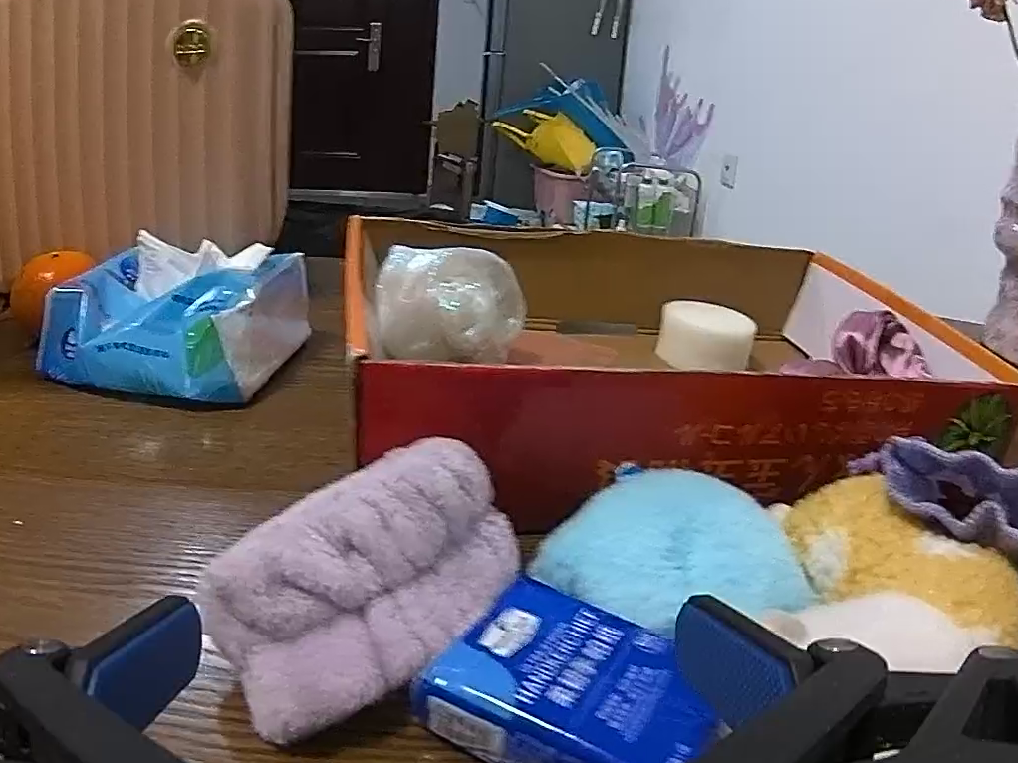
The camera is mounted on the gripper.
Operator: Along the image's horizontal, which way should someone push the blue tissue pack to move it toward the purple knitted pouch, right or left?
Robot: right
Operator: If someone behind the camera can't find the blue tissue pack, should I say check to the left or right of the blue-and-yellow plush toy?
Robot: left
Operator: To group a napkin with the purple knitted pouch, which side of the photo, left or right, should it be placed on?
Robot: right
